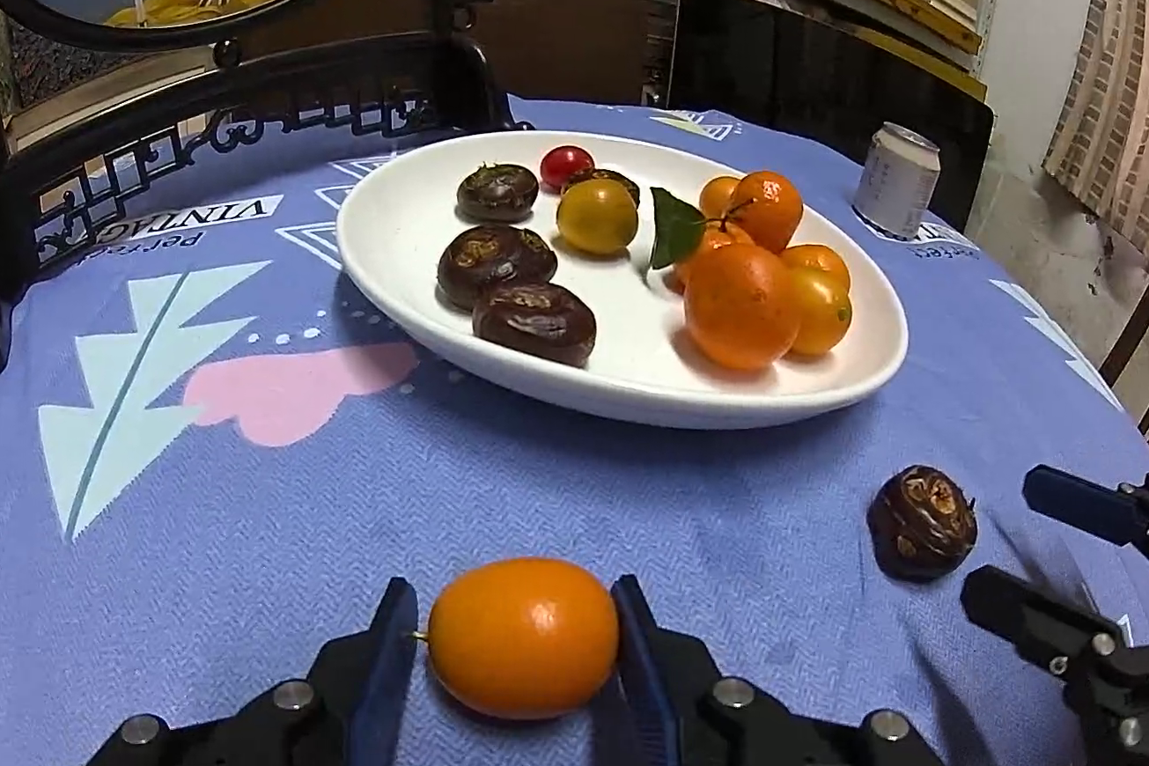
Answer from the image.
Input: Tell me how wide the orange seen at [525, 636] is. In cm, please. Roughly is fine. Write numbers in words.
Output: Four centimetres.
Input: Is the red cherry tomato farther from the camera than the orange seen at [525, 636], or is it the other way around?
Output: The red cherry tomato.
